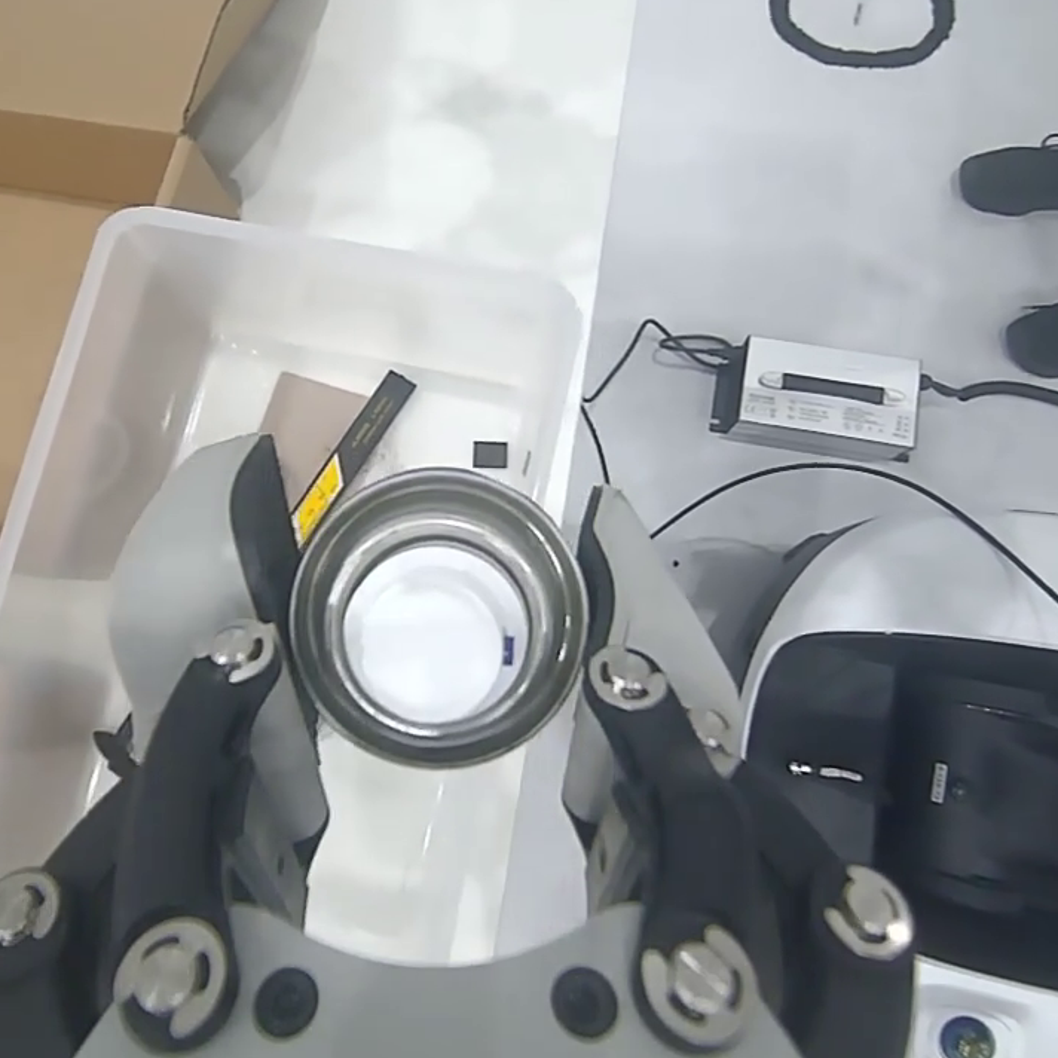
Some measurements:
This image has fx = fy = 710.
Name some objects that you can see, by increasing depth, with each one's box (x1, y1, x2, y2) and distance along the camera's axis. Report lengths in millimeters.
black yellow narrow box: [293, 370, 415, 545]; 355 mm
brown cardboard piece: [260, 373, 367, 505]; 365 mm
white power adapter: [709, 336, 921, 462]; 981 mm

